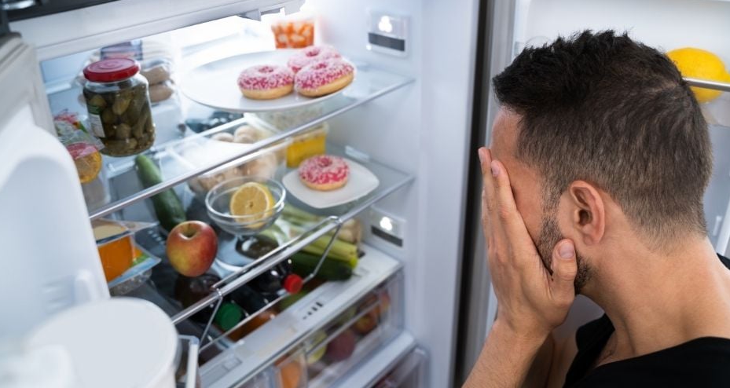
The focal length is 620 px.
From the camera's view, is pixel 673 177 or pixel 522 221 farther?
pixel 522 221

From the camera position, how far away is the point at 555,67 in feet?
2.83

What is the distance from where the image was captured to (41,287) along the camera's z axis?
71cm

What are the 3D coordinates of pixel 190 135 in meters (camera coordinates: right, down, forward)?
(-0.38, -0.13, 1.34)

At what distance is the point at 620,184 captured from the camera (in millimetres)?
828

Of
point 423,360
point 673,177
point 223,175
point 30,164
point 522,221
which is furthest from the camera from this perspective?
point 423,360

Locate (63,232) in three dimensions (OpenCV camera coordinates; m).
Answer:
(-0.34, 0.04, 0.70)

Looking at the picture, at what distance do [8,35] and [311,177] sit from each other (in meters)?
0.88

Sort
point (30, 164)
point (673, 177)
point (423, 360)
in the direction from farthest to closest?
1. point (423, 360)
2. point (673, 177)
3. point (30, 164)

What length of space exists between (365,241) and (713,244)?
0.87 m

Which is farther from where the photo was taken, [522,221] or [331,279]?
[331,279]

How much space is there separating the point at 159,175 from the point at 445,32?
2.05 feet

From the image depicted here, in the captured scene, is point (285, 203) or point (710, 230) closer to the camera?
point (710, 230)

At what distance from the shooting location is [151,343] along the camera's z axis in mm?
573

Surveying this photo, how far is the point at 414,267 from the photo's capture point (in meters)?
1.63

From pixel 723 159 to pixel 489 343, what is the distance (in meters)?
0.53

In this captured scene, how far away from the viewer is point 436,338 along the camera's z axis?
66.3 inches

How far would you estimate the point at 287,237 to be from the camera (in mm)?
1410

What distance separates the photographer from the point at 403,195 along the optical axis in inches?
61.7

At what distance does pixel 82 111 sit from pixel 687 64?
3.63 feet

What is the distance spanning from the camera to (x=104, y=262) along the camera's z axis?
109cm

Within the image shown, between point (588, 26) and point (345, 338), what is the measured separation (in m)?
0.95

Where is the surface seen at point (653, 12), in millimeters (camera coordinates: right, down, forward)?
(492, -311, 1064)
